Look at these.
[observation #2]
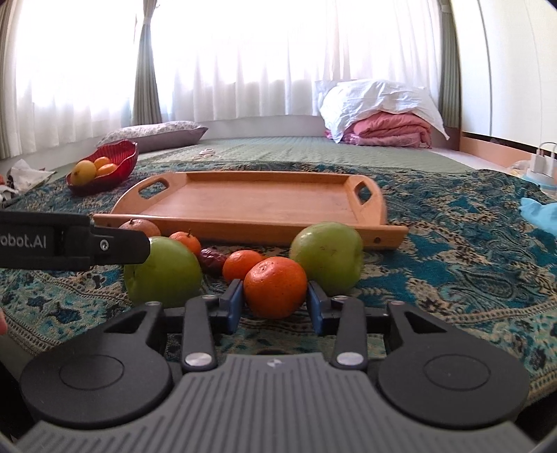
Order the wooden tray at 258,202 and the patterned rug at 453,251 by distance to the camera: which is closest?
patterned rug

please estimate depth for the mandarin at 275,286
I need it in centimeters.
12.0

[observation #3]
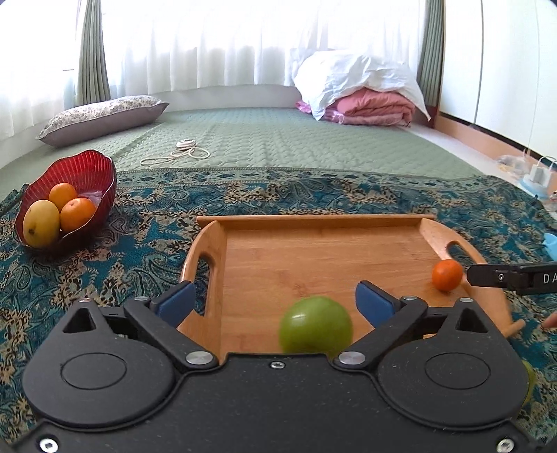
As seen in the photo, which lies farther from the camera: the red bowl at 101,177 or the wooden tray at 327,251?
red bowl

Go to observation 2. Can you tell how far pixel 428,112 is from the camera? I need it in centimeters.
121.9

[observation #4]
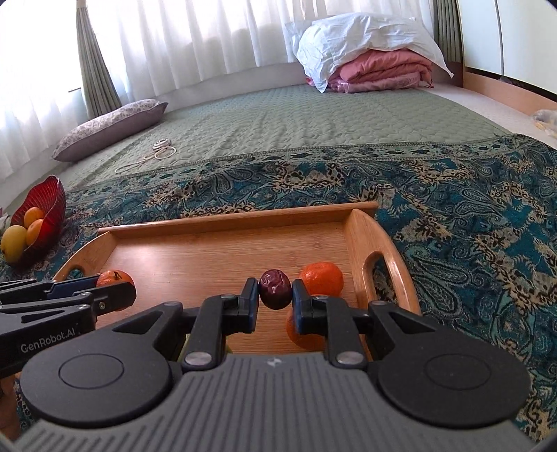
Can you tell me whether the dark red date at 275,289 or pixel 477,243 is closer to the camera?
dark red date at 275,289

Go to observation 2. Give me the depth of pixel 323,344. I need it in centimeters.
14.3

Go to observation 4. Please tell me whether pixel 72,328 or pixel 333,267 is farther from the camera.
pixel 333,267

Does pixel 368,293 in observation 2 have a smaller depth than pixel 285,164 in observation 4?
Yep

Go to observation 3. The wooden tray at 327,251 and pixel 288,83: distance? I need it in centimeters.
139.5

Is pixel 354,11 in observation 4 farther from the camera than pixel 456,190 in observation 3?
Yep

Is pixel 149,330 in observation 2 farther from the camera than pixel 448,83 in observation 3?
Nope

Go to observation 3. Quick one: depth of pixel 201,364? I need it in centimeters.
5.7

